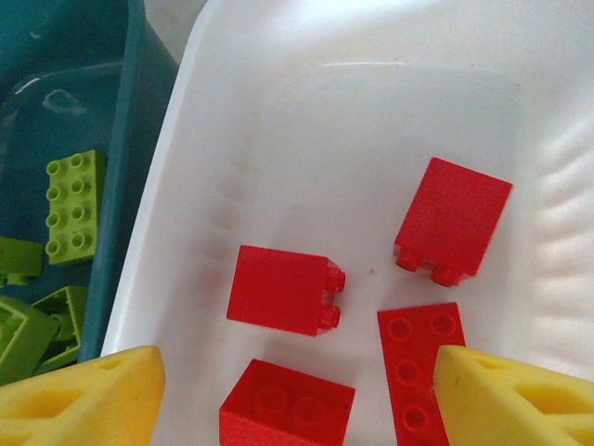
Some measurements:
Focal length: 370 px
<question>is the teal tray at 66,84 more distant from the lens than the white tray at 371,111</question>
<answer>Yes</answer>
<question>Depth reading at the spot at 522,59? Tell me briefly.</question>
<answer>15.6 cm, roughly.</answer>
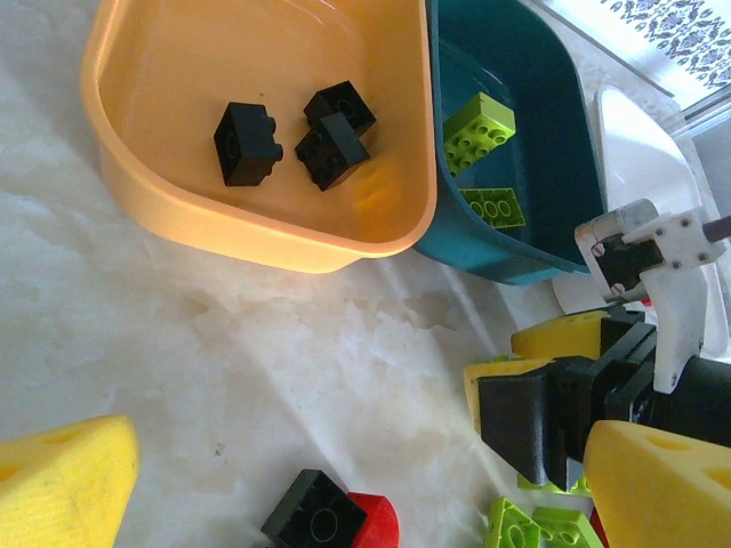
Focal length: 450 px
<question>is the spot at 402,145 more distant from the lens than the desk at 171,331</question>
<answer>Yes</answer>
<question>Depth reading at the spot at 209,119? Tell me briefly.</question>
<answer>25.1 cm, roughly.</answer>
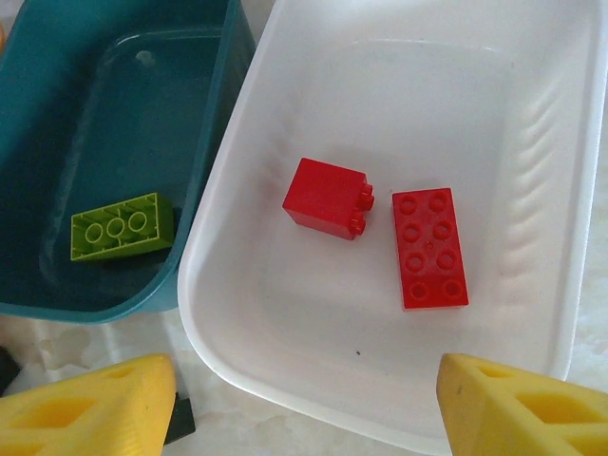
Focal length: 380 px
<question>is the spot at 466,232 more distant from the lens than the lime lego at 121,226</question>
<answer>No</answer>
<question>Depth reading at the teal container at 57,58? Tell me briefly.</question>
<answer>27.7 cm, roughly.</answer>
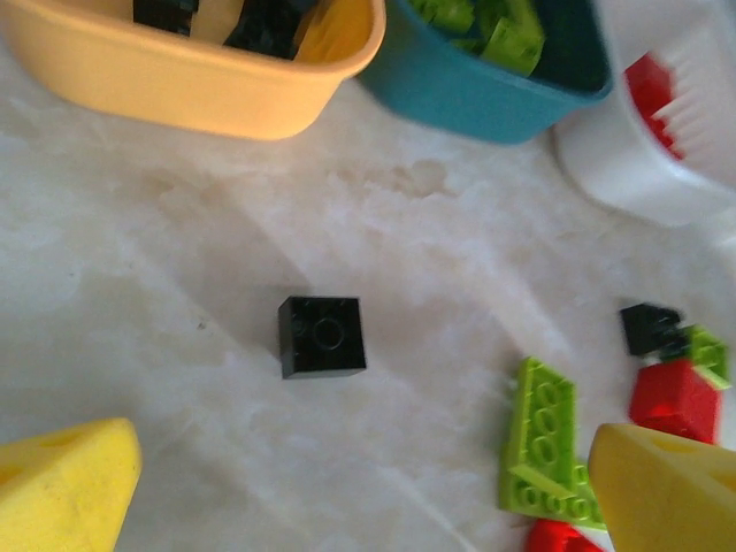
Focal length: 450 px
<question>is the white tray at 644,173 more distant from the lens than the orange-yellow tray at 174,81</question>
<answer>Yes</answer>
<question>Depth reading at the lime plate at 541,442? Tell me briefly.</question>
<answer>21.8 cm, roughly.</answer>
